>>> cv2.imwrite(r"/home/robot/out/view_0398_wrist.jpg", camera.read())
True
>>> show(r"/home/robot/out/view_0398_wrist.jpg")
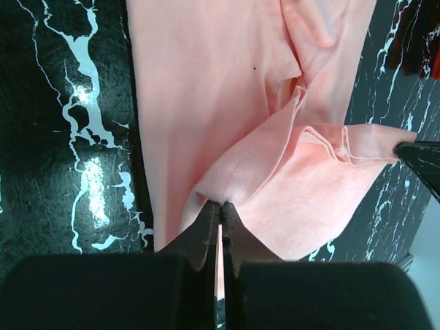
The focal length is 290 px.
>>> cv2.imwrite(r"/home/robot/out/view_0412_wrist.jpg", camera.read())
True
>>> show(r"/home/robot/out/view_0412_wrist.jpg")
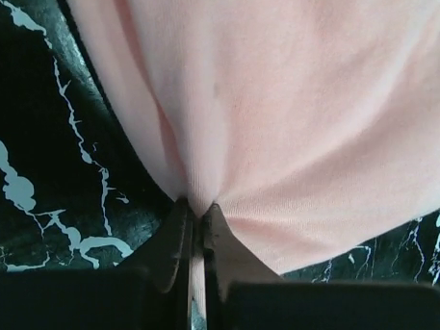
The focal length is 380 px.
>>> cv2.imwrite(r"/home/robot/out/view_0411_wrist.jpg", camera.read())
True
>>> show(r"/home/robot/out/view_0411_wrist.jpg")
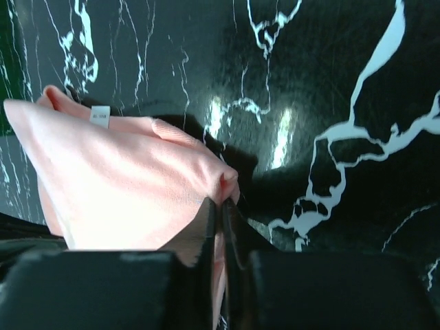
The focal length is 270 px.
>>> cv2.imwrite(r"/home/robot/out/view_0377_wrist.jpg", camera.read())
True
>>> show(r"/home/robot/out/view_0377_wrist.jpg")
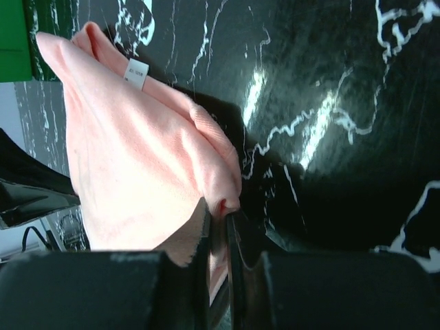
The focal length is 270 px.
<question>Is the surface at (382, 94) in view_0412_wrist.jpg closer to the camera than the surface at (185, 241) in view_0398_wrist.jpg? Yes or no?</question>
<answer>no</answer>
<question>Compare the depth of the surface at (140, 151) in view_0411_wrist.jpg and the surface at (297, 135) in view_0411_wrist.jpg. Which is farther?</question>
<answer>surface at (140, 151) in view_0411_wrist.jpg</answer>
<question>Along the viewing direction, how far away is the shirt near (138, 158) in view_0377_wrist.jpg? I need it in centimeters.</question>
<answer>17.3</answer>
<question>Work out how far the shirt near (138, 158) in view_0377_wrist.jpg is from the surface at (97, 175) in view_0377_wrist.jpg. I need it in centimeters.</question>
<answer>8.2</answer>
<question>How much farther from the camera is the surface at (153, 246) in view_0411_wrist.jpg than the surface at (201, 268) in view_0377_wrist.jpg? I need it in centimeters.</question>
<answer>10.8</answer>
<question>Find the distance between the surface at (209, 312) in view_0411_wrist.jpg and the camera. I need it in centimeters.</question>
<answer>6.7</answer>
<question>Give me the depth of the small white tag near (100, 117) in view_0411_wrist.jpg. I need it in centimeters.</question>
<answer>20.1</answer>
